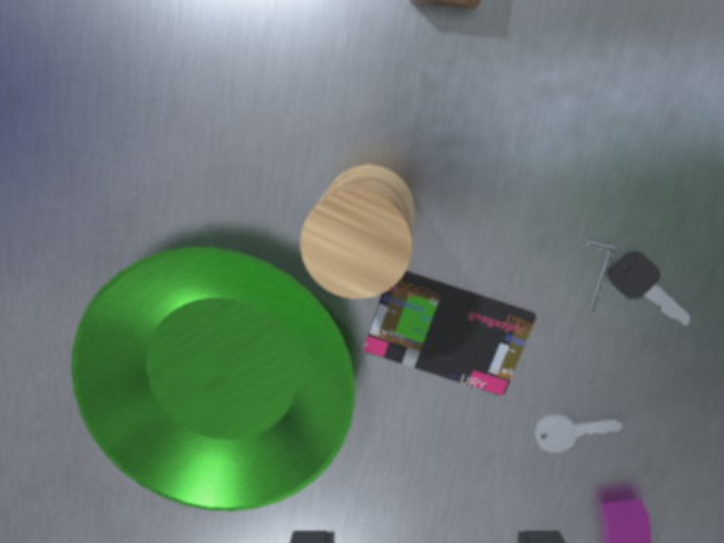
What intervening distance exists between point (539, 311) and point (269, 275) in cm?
15.0

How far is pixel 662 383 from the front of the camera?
0.40 metres

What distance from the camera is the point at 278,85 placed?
0.37 meters

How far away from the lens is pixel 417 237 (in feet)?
1.28

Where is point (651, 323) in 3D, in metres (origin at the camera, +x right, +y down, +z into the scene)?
(0.160, 0.029, 0.392)

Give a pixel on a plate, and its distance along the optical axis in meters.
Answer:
[212, 379], 0.421 meters

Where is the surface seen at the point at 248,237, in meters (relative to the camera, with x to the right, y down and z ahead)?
(-0.063, -0.019, 0.398)

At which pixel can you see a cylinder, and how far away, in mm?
(359, 233), 313 mm

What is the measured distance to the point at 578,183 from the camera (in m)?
0.37

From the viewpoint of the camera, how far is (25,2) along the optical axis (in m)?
0.37

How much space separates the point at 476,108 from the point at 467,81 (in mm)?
14

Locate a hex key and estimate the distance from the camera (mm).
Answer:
(604, 270), 383 mm

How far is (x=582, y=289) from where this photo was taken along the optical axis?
390mm

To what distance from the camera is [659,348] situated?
1.300 ft

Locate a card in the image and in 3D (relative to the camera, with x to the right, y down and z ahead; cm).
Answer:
[450, 333], at (5.0, 3.5, 40.3)

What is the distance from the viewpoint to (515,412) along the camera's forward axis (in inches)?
16.33
